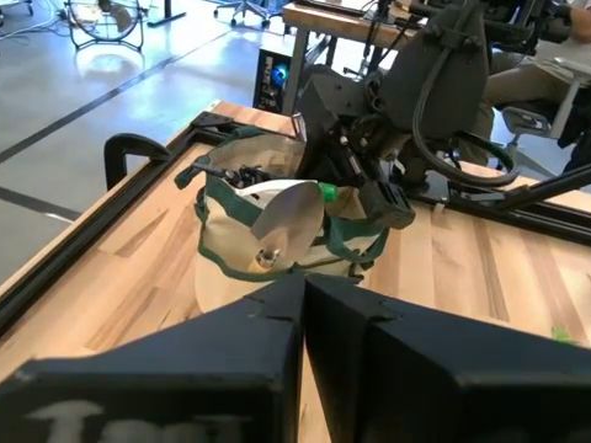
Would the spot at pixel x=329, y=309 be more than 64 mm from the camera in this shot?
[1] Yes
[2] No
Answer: 1
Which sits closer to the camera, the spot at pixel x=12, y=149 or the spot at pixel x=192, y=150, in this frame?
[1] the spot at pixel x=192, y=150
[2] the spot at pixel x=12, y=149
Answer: 1
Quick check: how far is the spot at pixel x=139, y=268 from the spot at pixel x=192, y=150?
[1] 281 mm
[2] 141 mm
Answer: 1
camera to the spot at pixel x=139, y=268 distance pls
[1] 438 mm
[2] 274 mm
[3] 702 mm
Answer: 1
